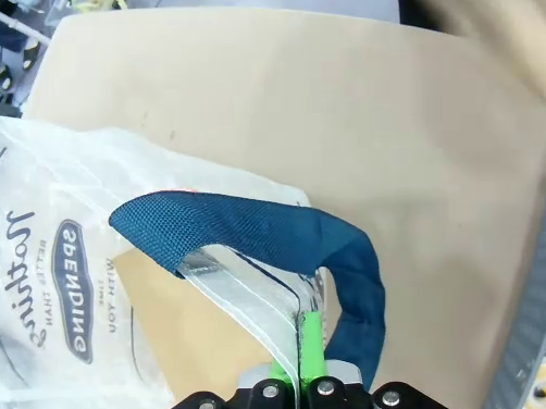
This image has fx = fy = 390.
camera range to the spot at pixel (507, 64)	318 millimeters
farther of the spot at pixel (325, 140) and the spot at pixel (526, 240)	The spot at pixel (325, 140)
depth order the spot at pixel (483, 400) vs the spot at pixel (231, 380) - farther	The spot at pixel (231, 380)
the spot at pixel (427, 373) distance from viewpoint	304 millimeters
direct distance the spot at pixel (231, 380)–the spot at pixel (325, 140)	255 millimeters
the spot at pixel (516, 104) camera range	314 millimeters
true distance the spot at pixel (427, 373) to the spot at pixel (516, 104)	260 millimeters
